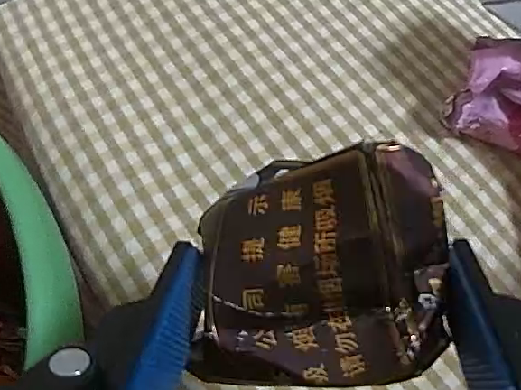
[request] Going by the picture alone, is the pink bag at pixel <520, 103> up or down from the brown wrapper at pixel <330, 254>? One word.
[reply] up
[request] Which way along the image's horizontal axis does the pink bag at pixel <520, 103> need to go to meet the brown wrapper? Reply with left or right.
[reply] left
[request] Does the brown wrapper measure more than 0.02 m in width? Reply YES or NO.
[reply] YES
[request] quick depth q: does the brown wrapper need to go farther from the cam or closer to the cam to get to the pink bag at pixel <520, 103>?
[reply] farther
